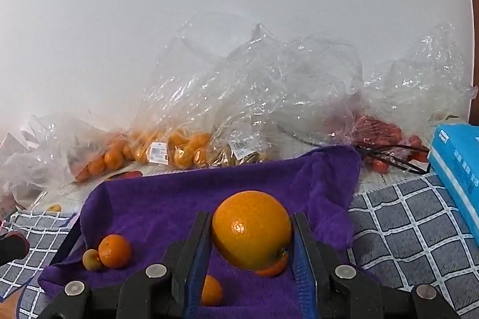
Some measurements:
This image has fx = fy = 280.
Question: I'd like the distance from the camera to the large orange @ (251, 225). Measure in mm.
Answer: 100 millimetres

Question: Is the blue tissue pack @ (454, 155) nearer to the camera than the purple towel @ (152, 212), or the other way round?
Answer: the blue tissue pack

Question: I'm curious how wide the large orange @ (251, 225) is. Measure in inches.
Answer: 1.2 inches

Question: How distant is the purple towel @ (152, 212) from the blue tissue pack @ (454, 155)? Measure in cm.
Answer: 39.3 centimetres

